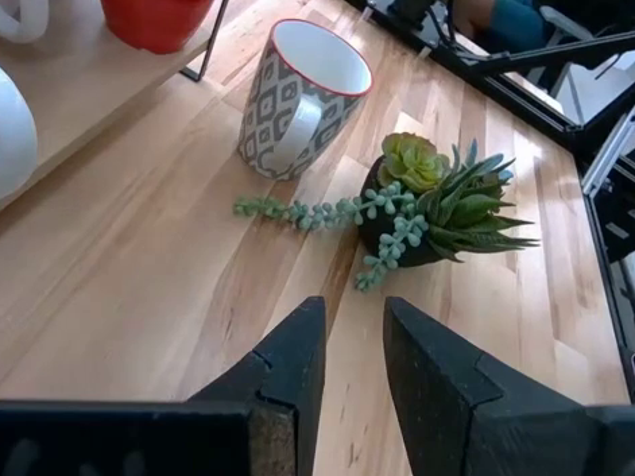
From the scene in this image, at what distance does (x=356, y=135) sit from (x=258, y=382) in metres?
0.433

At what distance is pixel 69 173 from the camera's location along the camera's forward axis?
0.954 ft

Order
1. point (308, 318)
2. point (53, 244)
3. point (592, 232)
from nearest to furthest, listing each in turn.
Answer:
1. point (308, 318)
2. point (53, 244)
3. point (592, 232)

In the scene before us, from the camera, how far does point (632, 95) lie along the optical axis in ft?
2.145

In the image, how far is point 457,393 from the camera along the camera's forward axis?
2.50 inches

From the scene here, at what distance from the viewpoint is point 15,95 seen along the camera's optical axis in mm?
134

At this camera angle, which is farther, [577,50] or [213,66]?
[577,50]

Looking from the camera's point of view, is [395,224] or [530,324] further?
[530,324]

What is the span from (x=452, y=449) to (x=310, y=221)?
0.293 metres

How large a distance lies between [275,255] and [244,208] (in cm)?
4.5

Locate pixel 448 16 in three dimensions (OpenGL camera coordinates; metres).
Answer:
(0.217, 0.366, -0.720)

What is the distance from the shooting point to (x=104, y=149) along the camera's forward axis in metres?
0.315

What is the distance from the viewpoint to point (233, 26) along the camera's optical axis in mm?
487

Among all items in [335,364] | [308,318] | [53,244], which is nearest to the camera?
[308,318]

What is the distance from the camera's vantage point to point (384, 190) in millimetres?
333

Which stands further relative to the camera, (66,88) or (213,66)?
(213,66)

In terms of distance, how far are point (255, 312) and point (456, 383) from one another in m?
0.240

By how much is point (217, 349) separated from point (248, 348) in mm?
20

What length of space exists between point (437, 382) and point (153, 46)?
13.39 inches

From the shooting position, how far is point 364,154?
0.460 metres

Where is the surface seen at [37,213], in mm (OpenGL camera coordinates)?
(-171, 15, -265)

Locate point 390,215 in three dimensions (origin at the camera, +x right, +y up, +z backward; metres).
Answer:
(0.055, 0.017, -0.329)

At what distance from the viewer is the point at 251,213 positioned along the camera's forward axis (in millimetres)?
342
